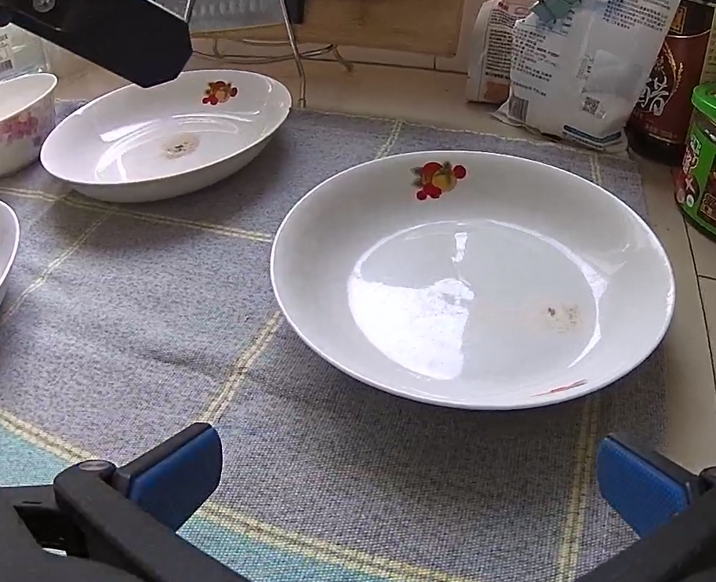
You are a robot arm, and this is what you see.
Prompt: For the spot at pixel 200,525 and the spot at pixel 211,262, which is farther from the camera?
Response: The spot at pixel 211,262.

Prompt: For the spot at pixel 497,123 and the spot at pixel 275,437, which is farther from the camera?
Response: The spot at pixel 497,123.

Prompt: For the spot at pixel 278,354 and the spot at pixel 485,467, which is farther from the camera?
Response: The spot at pixel 278,354.

Prompt: What is the depth value of the spot at pixel 333,56?
Response: 53.2 centimeters.

Prompt: how far apart the spot at pixel 211,262 and the spot at pixel 275,437
Response: 11.8 centimeters.

